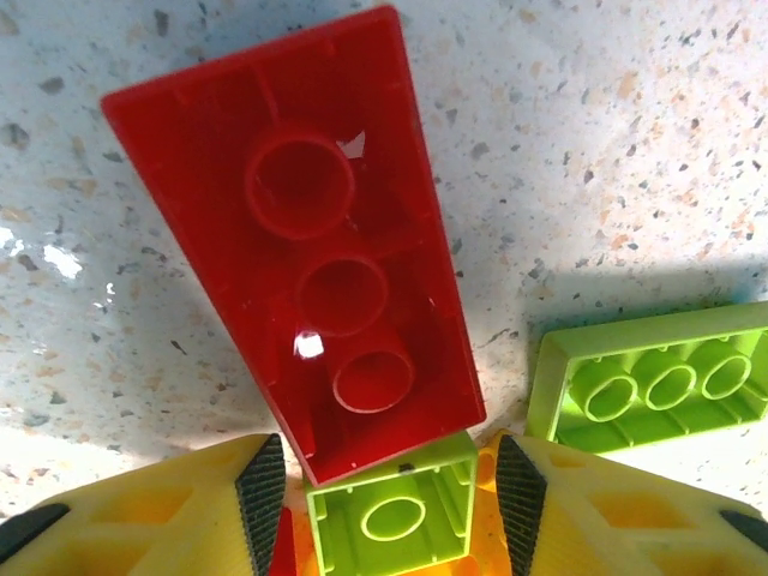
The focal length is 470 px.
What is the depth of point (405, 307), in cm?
7.1
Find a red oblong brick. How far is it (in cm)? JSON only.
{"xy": [312, 240], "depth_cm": 5.8}
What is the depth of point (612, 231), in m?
0.097
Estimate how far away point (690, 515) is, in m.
0.060
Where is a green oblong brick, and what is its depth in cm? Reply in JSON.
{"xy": [654, 387], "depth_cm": 11.1}
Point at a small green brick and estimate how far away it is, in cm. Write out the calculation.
Location: (390, 516)
Opposite edges: (312, 534), (474, 492)
Apparent span = sqrt((474 - 312)^2 + (534 - 492)^2) = 167 px
True span: about 3.3 cm
Distance from the camera = focal length * true span / apparent span = 470 * 3.3 / 167 = 9.3 cm
